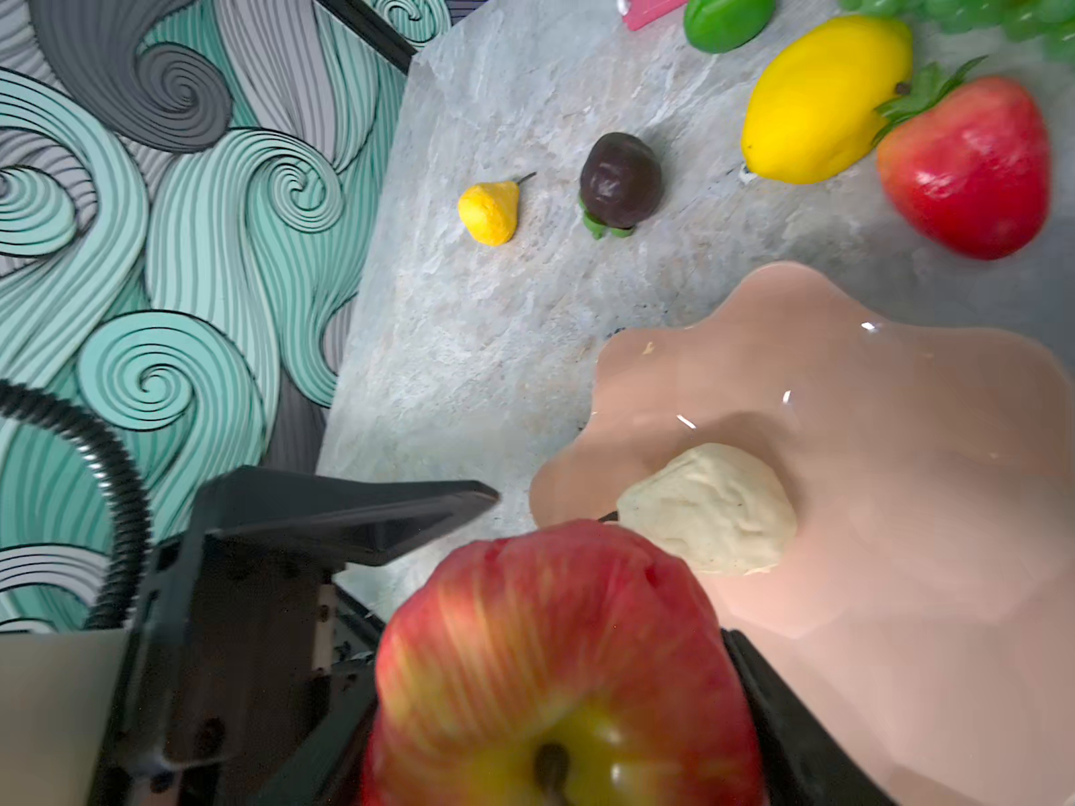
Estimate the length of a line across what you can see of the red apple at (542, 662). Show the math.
Real size: about 5.2 cm
Edges: (377, 662), (730, 662)
Size in the image = 730 - 377 = 353 px
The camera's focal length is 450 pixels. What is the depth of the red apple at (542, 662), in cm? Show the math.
Depth = focal length * real size / size in the image = 450 * 5.2 / 353 = 6.6 cm
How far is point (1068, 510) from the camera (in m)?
0.153
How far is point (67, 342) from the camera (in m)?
0.489
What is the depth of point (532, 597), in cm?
6.6
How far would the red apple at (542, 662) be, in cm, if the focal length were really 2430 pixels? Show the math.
Depth = focal length * real size / size in the image = 2430 * 5.2 / 353 = 35.8 cm
